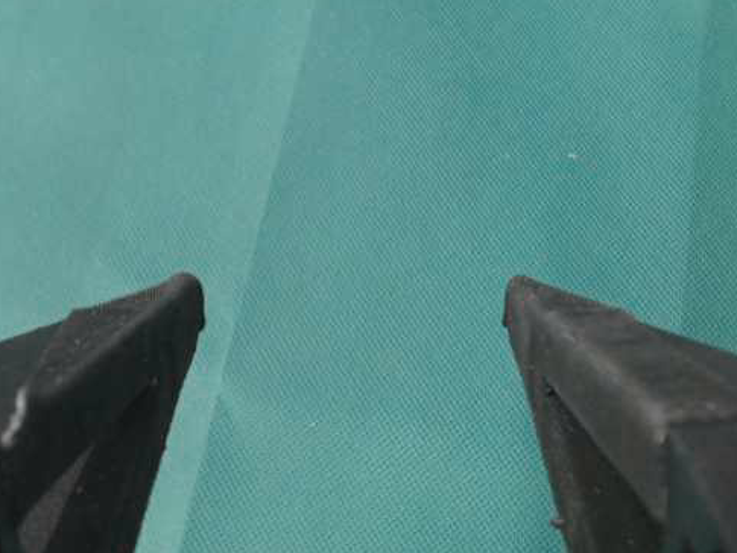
The picture puts point column 500, row 69 at a depth of 12 inches.
Relative to the camera, point column 699, row 392 sits at a depth of 4 inches.
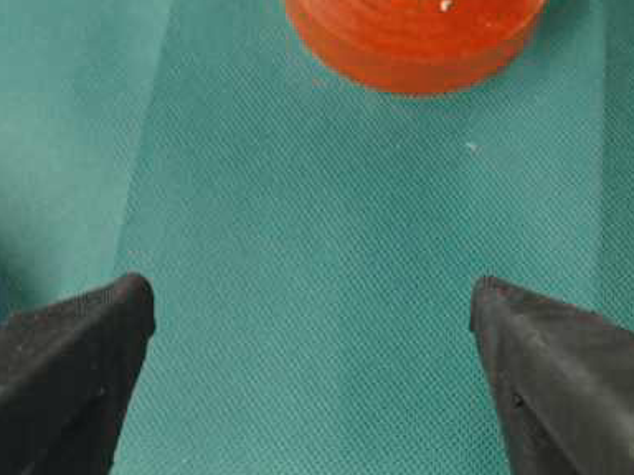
The picture puts point column 606, row 129 at a depth of 11 inches.
Relative to the camera, point column 294, row 65 sits at a depth of 11 inches.
